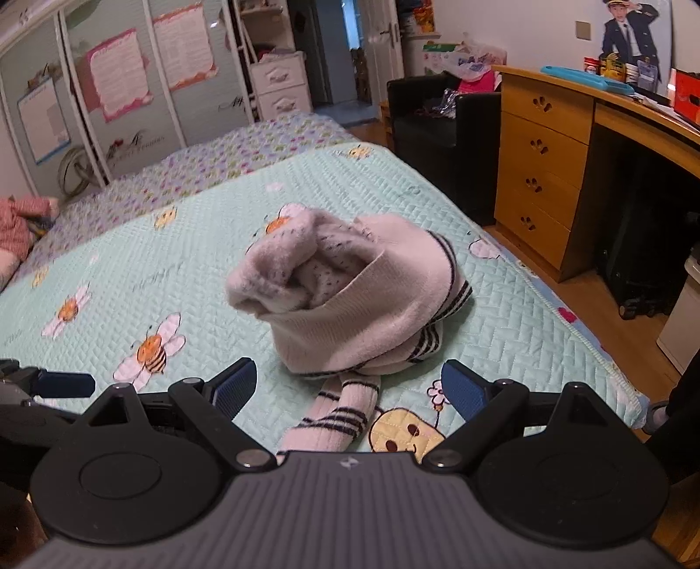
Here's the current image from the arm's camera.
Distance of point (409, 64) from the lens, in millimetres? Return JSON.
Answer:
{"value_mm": 2113}
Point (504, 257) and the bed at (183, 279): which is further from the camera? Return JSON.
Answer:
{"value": "bed at (183, 279)"}
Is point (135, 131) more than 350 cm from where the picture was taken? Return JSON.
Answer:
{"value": false}
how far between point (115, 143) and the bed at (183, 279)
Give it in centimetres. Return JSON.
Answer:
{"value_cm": 223.4}
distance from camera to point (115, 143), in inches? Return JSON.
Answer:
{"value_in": 71.8}
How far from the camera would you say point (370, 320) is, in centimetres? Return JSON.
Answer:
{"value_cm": 30.2}
